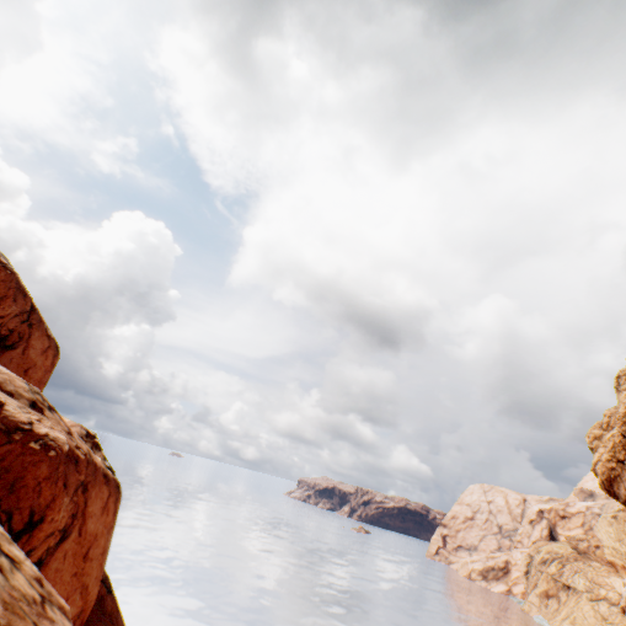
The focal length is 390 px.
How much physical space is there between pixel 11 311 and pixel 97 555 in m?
15.6

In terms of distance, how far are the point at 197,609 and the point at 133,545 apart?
74.3ft

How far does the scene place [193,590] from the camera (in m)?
49.7

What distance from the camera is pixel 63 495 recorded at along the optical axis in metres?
15.0

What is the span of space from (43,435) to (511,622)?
313ft

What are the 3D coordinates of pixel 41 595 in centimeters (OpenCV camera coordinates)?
(-351, 362, 498)

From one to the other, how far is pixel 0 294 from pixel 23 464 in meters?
15.5

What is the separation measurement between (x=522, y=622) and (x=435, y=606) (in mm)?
19851

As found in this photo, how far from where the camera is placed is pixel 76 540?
18595 mm

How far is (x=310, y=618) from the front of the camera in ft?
170

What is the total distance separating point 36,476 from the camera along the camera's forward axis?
511 inches

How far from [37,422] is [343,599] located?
214 ft

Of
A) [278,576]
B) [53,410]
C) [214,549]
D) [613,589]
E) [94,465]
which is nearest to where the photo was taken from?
[53,410]

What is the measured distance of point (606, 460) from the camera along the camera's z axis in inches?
1877

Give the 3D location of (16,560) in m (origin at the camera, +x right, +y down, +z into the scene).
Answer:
(-3.99, 3.30, 5.16)

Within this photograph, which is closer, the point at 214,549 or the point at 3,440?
the point at 3,440

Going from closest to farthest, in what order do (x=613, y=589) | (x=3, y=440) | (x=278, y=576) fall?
(x=3, y=440) → (x=278, y=576) → (x=613, y=589)

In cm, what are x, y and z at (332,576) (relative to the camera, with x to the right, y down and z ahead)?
(326, 4956, 7627)

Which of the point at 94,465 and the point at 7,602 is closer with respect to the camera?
the point at 7,602

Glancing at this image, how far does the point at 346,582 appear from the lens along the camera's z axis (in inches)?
2931

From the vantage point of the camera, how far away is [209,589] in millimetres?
51687

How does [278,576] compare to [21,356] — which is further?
[278,576]

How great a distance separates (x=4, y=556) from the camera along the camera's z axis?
4.90 m
